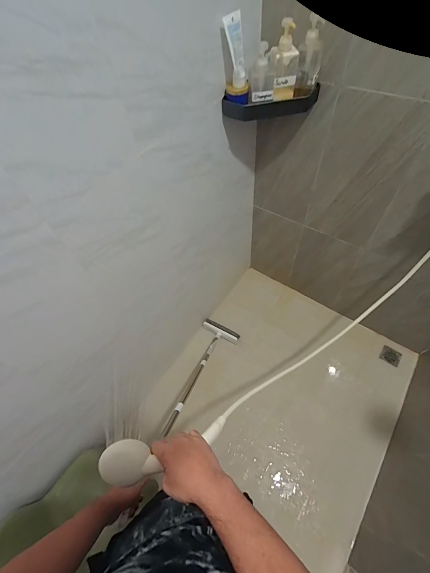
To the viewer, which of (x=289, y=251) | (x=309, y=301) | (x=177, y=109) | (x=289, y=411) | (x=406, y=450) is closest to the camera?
(x=177, y=109)

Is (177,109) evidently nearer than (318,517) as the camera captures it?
Yes

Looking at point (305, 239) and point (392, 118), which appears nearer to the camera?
point (392, 118)

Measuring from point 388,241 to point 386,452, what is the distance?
0.913m

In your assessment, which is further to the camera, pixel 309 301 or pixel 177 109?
pixel 309 301

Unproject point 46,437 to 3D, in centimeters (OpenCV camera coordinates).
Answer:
(-57.3, 51.5, 91.1)

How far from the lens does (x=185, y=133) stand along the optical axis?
0.782 m

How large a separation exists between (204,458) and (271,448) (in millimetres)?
989

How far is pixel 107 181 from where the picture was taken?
0.666 metres

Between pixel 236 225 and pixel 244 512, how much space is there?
117.5 centimetres

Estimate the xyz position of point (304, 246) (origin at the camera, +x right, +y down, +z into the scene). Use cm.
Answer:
(46.3, -20.9, 138.4)

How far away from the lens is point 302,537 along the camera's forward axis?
3.517 ft

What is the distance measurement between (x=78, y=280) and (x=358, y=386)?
1340 millimetres

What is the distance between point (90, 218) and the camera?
2.223 ft

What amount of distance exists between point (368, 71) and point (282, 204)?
56.1 cm

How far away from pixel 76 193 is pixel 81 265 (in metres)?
0.190

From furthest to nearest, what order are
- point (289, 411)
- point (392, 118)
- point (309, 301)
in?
point (309, 301) > point (289, 411) > point (392, 118)

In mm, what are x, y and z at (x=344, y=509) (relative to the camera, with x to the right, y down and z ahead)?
(528, 911, 1091)

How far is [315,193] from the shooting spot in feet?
3.709

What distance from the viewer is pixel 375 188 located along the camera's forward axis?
3.183ft

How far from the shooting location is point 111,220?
0.725 metres

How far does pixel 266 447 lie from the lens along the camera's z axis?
4.163 feet

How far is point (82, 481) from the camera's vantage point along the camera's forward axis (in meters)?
1.068
